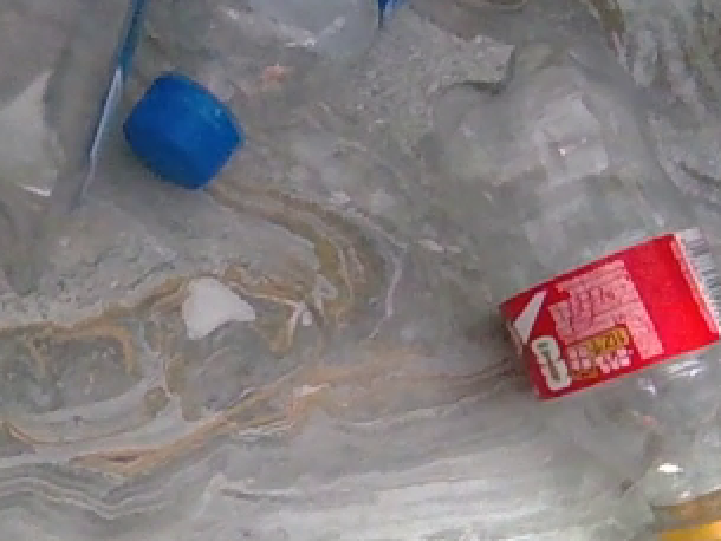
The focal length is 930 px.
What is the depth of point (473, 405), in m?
0.289
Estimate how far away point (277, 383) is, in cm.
27.6
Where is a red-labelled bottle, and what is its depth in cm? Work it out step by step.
Pixel: (618, 322)
Edges: (525, 364), (719, 271)
Size in pixels = √((719 - 525)² + (364 - 271)²) = 215 px
Physical size ≈ 5.8 cm
Depth = focal length × physical size / size in pixels = 930 × 5.8 / 215 = 25.1 cm
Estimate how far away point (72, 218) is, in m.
0.275
